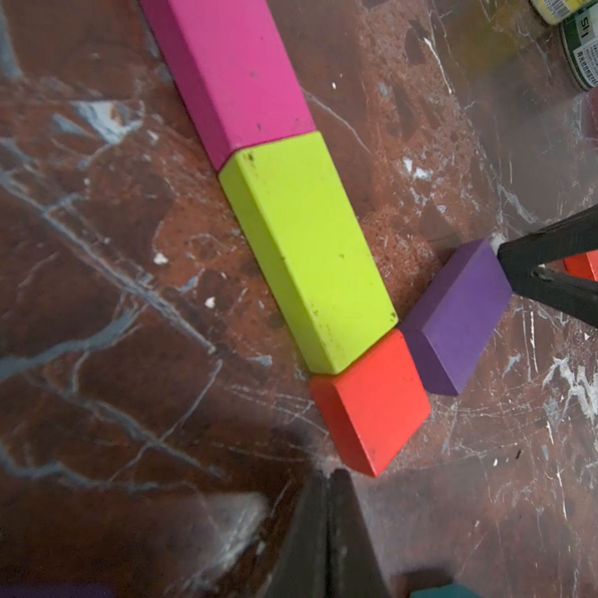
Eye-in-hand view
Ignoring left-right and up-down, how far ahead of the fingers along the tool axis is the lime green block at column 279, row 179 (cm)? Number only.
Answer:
2.9
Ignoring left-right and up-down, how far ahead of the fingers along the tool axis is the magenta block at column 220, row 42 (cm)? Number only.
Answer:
3.8
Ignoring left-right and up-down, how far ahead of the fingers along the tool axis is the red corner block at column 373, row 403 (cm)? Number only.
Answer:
1.1
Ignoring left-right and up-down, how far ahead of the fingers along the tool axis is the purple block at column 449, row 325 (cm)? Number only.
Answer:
4.2
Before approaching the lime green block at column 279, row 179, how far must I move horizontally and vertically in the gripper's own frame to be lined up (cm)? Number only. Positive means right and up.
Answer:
[-1.3, 7.4]
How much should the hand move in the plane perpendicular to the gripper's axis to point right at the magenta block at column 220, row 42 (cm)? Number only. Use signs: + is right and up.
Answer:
[-2.7, 10.3]
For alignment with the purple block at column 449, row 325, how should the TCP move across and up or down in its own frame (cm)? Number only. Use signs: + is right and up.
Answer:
[4.4, 2.5]
